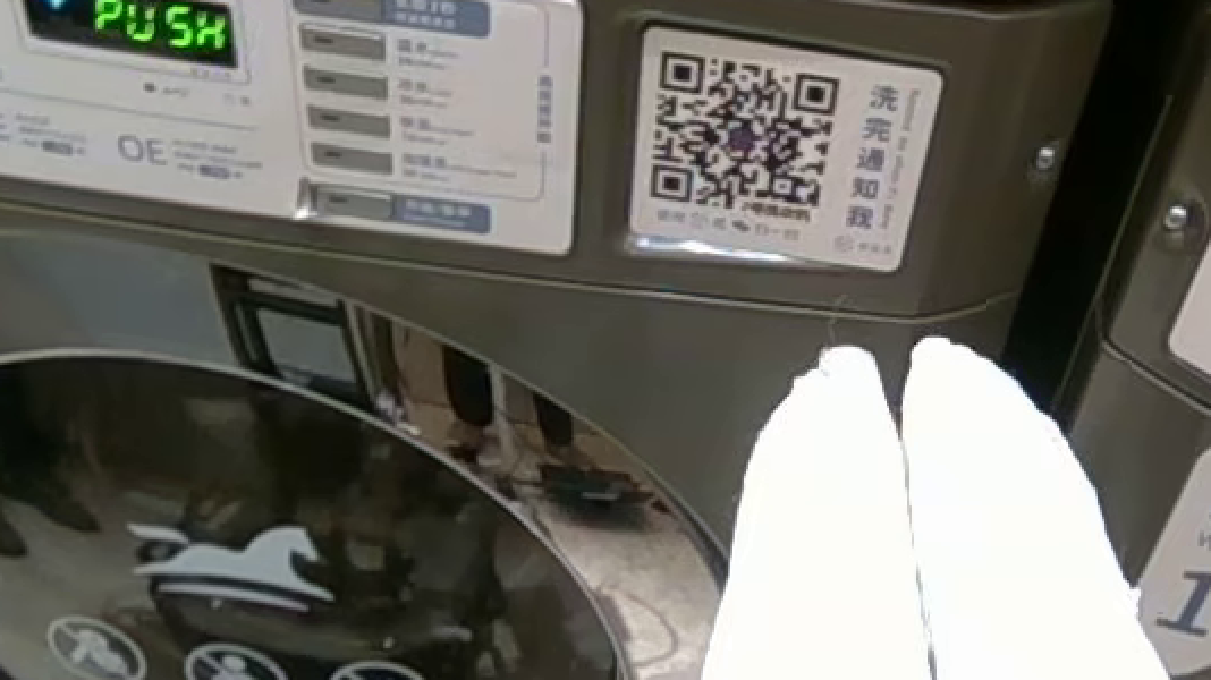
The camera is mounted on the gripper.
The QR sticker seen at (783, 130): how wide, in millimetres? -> 97
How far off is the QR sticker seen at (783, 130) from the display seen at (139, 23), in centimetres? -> 21.6
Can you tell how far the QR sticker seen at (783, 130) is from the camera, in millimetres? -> 508
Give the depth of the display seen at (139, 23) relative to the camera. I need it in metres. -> 0.488
